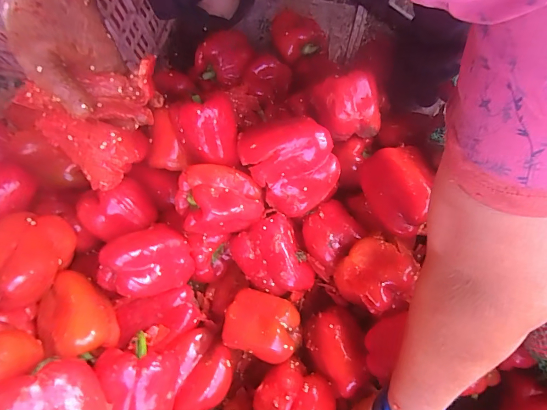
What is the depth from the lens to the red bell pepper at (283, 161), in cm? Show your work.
Opposite edges: (240, 163), (338, 163)
Actual size across the line of sight ≈ 13.5 cm
Size in pixels = 338 - 240 = 98 px
Focal length ≈ 340 px
Depth = focal length · actual size / size in pixels = 340 · 13.5 / 98 = 46.8 cm
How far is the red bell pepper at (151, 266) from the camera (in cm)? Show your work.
Opposite edges: (98, 263), (194, 263)
Actual size across the line of sight ≈ 12.4 cm
Size in pixels = 194 - 98 = 96 px
Depth = focal length · actual size / size in pixels = 340 · 12.4 / 96 = 43.9 cm
